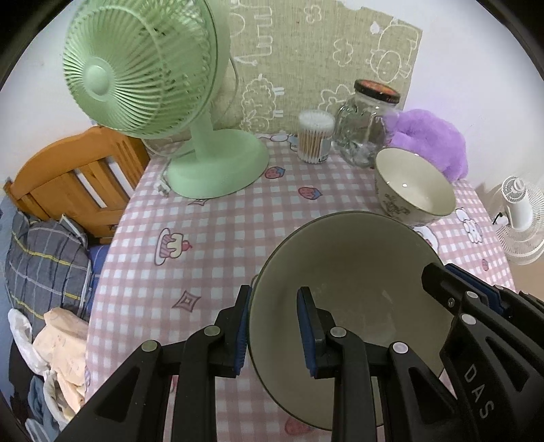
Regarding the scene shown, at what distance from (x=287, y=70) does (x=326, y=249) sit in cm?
32.5

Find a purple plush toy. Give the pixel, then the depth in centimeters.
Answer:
(431,139), 27.0 centimeters

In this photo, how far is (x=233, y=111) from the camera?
338 millimetres

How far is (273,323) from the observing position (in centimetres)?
10.6

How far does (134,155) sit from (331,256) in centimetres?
45.0

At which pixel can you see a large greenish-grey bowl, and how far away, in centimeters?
[346,306], 13.9 centimeters

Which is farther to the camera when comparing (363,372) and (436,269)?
(436,269)

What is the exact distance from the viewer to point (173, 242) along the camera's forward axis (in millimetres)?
245

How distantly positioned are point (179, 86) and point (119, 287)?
0.238 meters

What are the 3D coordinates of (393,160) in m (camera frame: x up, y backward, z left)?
(0.109, -0.245, -0.168)

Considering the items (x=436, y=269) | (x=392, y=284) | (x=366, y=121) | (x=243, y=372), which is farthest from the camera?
(x=366, y=121)

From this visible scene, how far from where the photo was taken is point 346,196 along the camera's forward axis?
0.930 feet

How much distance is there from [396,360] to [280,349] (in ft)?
0.213

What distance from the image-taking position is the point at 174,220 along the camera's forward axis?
10.38 inches

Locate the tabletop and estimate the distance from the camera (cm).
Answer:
[210,238], 24.8 cm

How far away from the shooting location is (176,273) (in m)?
0.222

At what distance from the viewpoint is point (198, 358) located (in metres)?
0.060

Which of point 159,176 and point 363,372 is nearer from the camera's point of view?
point 363,372

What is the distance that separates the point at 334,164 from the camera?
322 mm

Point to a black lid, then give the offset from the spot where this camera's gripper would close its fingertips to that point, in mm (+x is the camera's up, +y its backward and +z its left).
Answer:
[377,91], offset (232, -75, -139)

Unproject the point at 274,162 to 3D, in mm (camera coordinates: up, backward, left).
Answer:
(122, -324, -1)

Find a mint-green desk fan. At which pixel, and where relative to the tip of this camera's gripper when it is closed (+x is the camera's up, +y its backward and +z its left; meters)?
(146, 85), offset (0.156, 0.021, 0.102)
